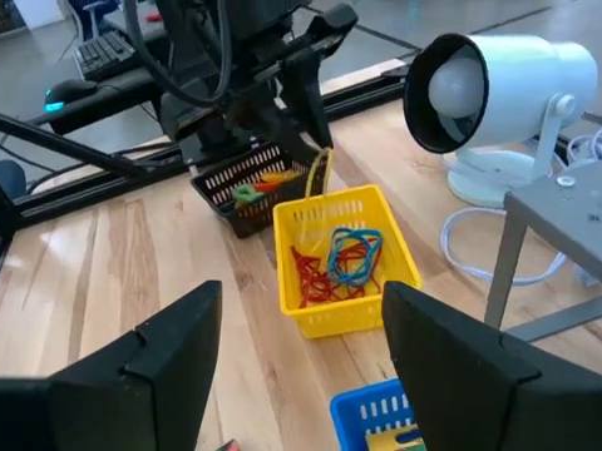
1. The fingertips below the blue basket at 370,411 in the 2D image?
No.
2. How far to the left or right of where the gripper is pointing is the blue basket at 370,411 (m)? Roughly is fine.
From here, 0.06 m right.
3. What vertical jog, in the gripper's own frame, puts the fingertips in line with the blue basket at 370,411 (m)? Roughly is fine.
You'd move 0.15 m down.
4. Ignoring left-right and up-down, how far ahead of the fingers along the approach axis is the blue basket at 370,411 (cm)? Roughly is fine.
11 cm along the approach axis.
